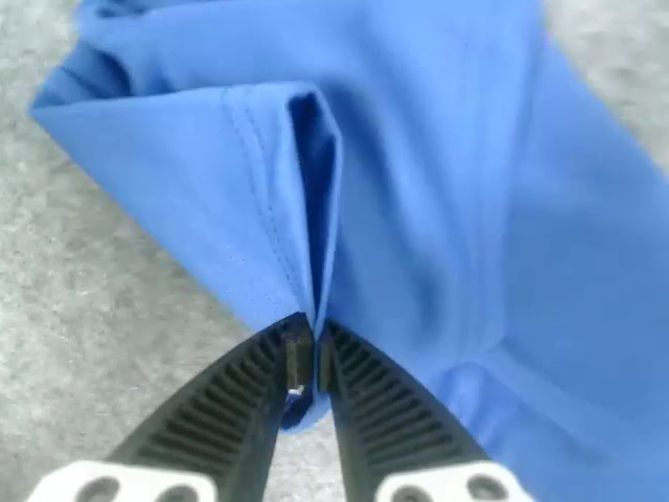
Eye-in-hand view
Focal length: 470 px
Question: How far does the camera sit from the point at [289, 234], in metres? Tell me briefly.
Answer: Depth: 0.137 m.

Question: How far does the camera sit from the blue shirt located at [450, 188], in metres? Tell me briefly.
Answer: Depth: 0.141 m.

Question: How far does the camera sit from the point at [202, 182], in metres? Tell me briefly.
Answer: Depth: 0.136 m.

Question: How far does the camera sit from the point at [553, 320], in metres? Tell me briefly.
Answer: Depth: 0.158 m.

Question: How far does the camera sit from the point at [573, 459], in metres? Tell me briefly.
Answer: Depth: 0.177 m.

